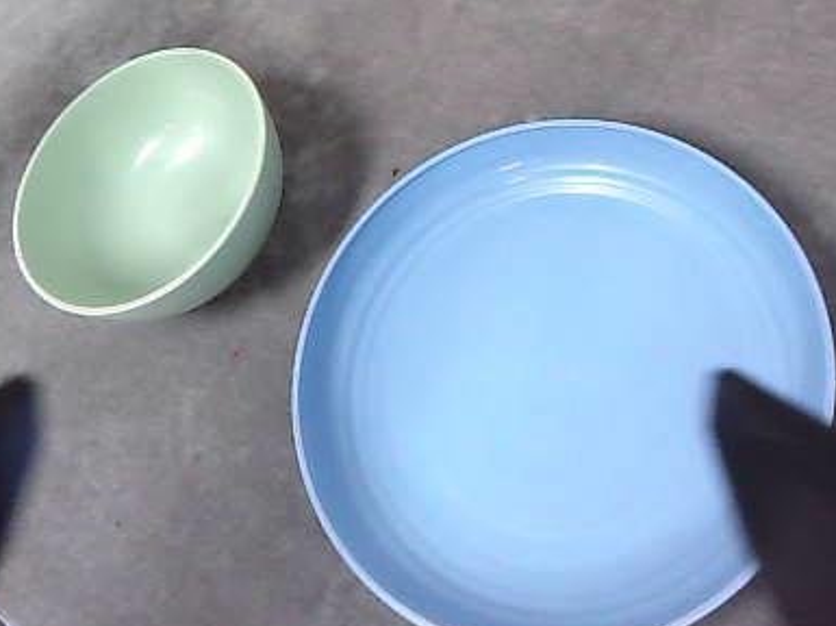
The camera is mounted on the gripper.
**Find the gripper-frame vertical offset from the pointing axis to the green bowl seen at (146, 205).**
Down by 12.8 centimeters.

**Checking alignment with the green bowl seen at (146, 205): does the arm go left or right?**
Left.

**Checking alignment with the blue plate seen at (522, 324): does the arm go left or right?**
Right.

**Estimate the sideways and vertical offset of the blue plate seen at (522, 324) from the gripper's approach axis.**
Right by 5.9 centimeters, down by 12.7 centimeters.

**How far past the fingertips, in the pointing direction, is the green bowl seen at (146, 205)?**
35.9 centimeters.

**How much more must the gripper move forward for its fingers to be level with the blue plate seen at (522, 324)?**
23.6 centimeters.

